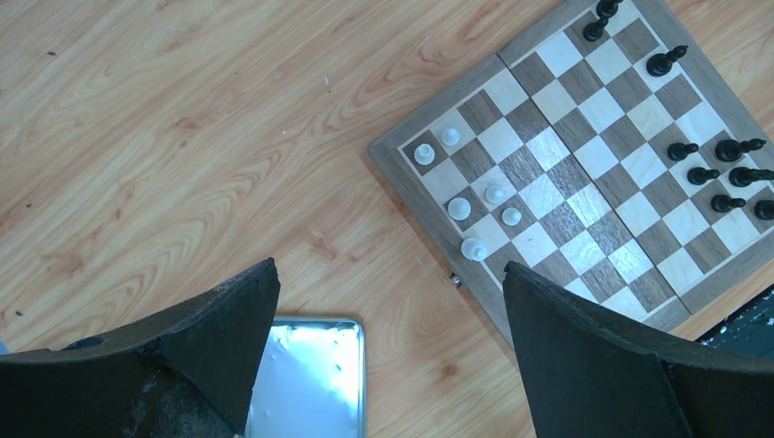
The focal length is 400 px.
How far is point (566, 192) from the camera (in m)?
0.346
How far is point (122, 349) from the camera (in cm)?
6.8
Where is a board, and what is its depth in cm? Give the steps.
Pixel: (568, 120)
Edges: (462, 280), (727, 87)
Size in pixels = √((727 − 462)² + (280 − 87)²) = 328 px
Actual size ≈ 28.5 cm
Distance = focal length × actual size / size in pixels = 400 × 28.5 / 328 = 34.8 cm
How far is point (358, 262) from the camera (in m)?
0.381
